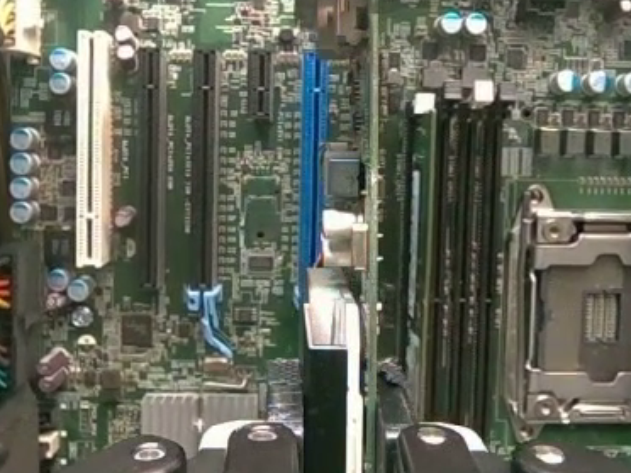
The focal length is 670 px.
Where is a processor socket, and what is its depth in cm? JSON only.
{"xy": [601, 282], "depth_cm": 26.1}
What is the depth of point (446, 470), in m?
0.098
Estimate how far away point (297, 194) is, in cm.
25.8
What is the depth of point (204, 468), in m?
0.104
